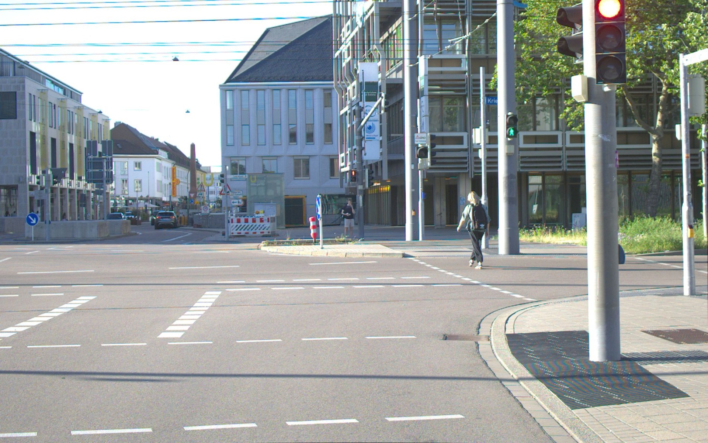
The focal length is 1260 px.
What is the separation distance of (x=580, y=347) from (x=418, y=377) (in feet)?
8.48

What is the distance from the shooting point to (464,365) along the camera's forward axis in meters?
11.5

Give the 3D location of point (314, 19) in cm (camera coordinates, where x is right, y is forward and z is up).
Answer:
(-109, 3731, 580)

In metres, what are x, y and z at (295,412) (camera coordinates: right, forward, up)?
(-0.40, 9.01, -1.38)

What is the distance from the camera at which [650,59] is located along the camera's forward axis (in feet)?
185

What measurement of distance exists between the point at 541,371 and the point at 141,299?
9418mm

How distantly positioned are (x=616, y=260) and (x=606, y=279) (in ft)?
14.0

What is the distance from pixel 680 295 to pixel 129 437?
12532 millimetres

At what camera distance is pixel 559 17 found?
57.1 meters

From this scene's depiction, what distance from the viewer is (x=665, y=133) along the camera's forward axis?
62487mm

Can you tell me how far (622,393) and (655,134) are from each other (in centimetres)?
6009

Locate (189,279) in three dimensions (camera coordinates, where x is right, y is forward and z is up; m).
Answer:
(-2.97, 23.13, -1.13)

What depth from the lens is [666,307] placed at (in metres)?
16.8

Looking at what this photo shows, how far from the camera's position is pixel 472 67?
2586 inches

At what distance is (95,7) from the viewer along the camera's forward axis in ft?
111

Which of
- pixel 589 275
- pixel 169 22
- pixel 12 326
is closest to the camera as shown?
pixel 12 326

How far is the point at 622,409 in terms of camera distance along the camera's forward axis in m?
8.87

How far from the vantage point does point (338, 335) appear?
13.9m

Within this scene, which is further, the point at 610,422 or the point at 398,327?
the point at 398,327

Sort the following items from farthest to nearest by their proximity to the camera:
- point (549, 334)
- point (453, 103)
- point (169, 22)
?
point (453, 103) → point (169, 22) → point (549, 334)

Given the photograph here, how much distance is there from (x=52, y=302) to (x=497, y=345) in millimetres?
7976

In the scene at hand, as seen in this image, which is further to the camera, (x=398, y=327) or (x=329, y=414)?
(x=398, y=327)

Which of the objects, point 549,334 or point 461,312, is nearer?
point 549,334
